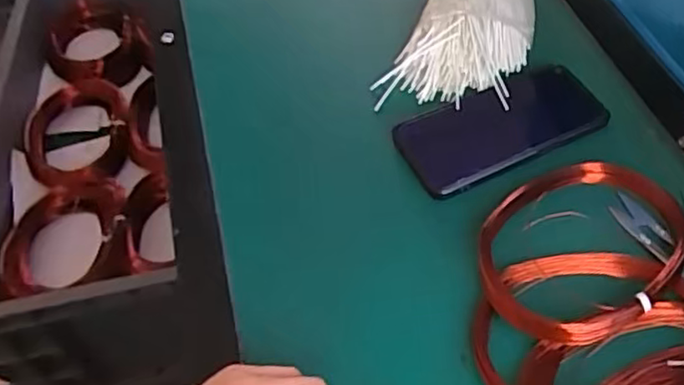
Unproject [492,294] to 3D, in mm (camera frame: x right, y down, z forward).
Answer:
(96, 64, 409)

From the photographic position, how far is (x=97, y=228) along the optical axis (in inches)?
36.80

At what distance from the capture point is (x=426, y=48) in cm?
54.8

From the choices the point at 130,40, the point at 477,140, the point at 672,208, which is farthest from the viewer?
the point at 130,40

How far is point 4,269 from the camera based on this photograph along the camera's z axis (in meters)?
0.854

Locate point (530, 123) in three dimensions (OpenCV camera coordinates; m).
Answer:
(0.149, -0.054, 0.492)

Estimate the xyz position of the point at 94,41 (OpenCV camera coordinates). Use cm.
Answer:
(-37.2, -24.3, 112.4)

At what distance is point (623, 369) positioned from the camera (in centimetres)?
37.8

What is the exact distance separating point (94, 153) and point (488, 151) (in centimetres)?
69.0

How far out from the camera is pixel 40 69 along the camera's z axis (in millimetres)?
1131

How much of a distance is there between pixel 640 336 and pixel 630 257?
0.183 feet

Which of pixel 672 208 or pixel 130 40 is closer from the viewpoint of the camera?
pixel 672 208

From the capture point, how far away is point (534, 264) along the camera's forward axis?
0.422 metres

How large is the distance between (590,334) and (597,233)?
80 mm

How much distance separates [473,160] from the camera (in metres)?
0.469

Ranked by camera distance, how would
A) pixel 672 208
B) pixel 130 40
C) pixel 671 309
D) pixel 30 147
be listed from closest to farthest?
pixel 671 309, pixel 672 208, pixel 30 147, pixel 130 40

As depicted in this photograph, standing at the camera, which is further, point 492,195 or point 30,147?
point 30,147

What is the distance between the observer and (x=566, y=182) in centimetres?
46.2

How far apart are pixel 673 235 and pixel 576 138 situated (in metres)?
0.108

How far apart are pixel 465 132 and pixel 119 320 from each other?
17.89 inches

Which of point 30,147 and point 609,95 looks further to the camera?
point 30,147

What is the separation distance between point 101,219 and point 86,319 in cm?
18.6

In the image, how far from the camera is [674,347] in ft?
1.243
